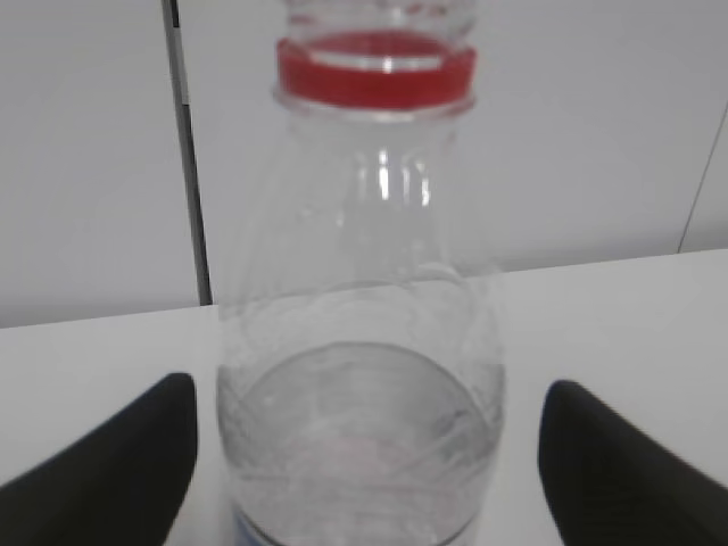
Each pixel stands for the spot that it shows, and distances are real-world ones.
Query: Next, the distance between the point at (488,414) and the point at (149,98). A rough figure will do.
Result: Approx. 26 cm.
Query: Between the point at (254,256) and the point at (330,138), what's the distance? A rough figure will do.
Result: Approx. 10 cm.
Query: How do the point at (135,96) and the point at (254,256) compare, which is closer to the camera?
Result: The point at (135,96).
Query: What depth would a depth sensor at the camera report for the point at (488,414)? A rough figure will do.
Result: Approx. 31 cm.
Query: What distance separates the point at (5,130) from the point at (135,96)? A rough figure will do.
Result: Approx. 7 cm.
Query: How far back from the lens is the point at (5,130)? A rough figure will do.
Result: Approx. 32 cm.
Query: Is the point at (149,98) at less than 20 cm from the camera? (Y/N)
Result: N.
